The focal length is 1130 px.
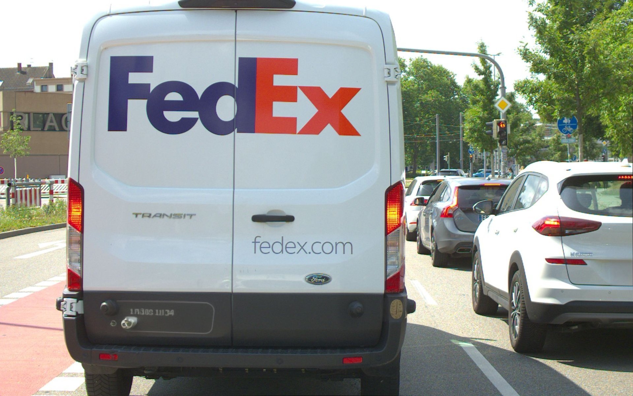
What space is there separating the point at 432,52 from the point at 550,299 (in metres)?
27.9

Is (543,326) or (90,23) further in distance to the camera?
(543,326)

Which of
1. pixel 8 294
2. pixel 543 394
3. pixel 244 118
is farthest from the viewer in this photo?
pixel 8 294

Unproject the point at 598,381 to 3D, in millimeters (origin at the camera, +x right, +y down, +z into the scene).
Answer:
(2160, 1417, 8594)

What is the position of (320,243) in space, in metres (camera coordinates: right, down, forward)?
(0.04, 0.28, 6.48)

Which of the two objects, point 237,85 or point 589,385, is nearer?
point 237,85

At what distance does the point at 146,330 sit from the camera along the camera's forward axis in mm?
6318

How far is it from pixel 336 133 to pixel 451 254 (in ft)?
40.0

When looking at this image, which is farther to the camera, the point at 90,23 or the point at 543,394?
the point at 543,394

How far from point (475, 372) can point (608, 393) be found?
3.71 ft

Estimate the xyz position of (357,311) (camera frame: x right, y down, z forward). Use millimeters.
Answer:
(233, 635, 6143)

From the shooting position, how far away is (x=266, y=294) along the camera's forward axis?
6.17 metres

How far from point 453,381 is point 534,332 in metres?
1.26

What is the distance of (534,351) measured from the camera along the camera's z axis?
9455 millimetres

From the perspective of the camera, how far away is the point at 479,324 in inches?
459

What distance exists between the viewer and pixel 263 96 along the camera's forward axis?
631 centimetres

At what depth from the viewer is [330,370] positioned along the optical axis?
6154 mm

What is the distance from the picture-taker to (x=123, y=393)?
275 inches

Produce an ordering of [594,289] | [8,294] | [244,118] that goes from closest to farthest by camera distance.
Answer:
1. [244,118]
2. [594,289]
3. [8,294]

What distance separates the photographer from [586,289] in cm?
887

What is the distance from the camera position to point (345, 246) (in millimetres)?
6243

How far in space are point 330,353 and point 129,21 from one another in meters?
2.16

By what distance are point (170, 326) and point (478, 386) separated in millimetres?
2862
